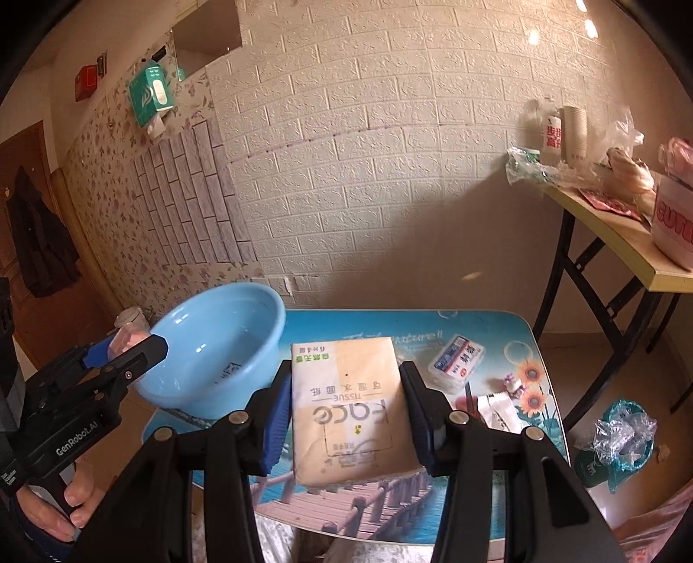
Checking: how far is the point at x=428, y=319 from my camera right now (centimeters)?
Roughly 42.1 cm from the viewpoint.
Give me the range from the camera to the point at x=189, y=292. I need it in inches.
Its depth is about 48.2 in.
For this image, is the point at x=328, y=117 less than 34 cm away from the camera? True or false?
false
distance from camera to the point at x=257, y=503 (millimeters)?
The point at x=257, y=503 sits about 210 mm away.
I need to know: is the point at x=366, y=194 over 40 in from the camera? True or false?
false
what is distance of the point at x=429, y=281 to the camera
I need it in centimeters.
It's 87.2 cm away.
